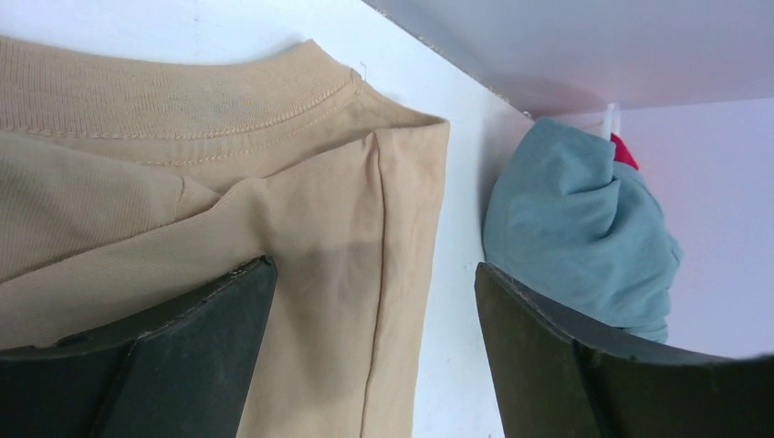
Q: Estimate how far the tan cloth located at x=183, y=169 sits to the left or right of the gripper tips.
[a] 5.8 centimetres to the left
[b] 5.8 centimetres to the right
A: [a]
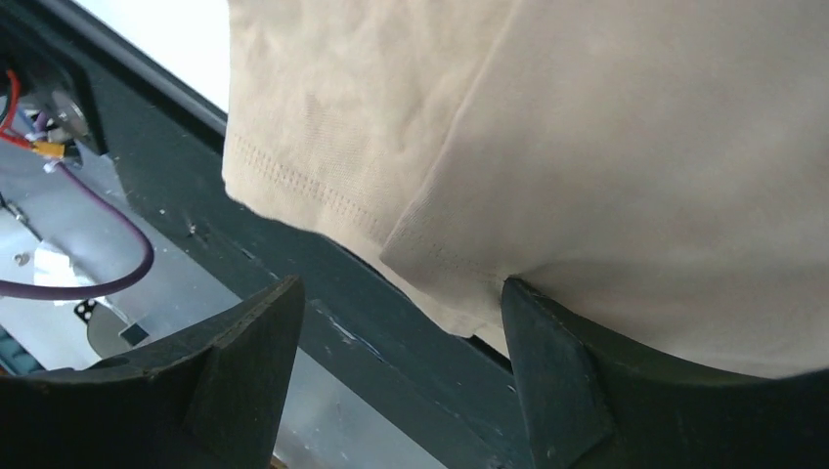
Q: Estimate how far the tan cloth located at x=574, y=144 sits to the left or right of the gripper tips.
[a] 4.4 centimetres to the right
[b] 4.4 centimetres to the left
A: [a]
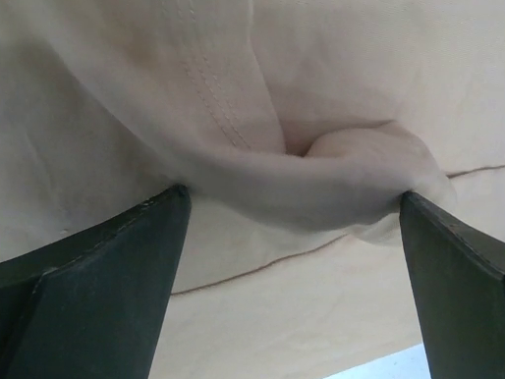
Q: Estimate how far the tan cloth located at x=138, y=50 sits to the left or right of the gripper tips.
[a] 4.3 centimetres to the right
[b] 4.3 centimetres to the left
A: [b]
